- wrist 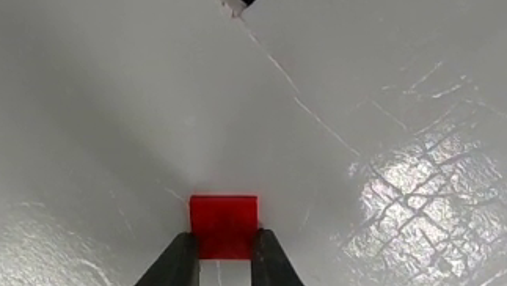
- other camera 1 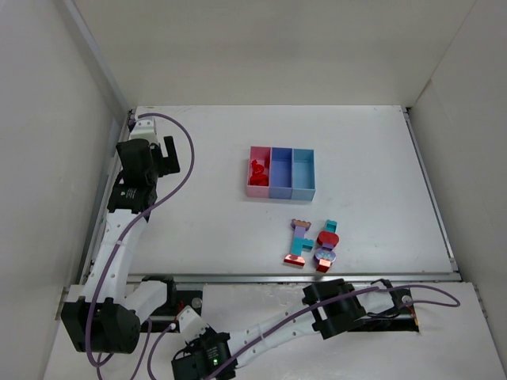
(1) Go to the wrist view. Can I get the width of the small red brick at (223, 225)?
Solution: The small red brick at (223, 225) measures 1.6 centimeters across.
